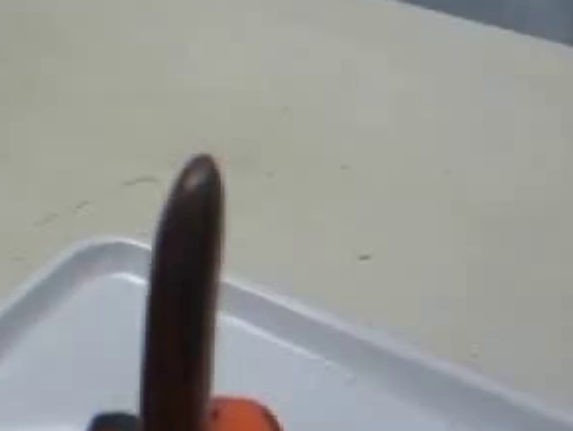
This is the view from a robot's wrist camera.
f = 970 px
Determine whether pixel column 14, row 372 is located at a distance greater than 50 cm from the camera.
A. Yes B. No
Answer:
B
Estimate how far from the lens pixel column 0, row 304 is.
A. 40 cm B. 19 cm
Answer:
A
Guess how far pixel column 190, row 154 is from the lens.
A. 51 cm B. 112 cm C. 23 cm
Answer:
A
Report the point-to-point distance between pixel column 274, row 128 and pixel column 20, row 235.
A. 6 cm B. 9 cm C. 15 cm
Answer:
C
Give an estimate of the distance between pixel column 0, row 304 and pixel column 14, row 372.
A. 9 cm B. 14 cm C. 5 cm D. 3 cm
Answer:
D
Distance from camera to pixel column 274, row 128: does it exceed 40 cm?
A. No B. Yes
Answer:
B
